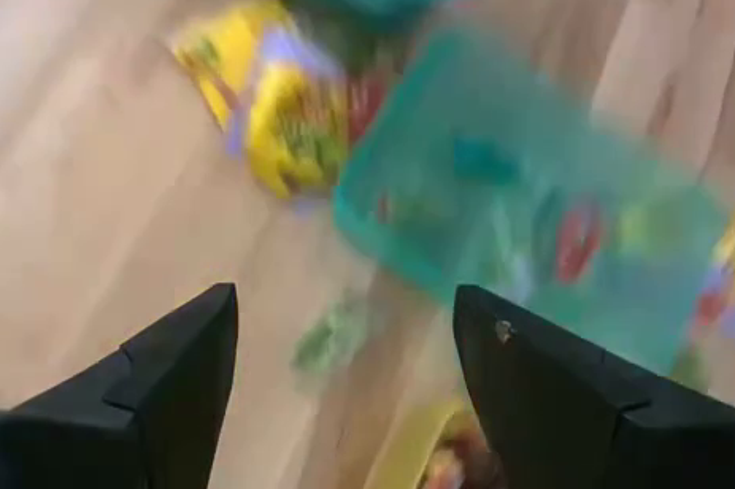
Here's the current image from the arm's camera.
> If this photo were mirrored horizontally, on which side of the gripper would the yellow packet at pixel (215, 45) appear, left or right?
right
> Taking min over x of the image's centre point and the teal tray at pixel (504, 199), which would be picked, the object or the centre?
the centre
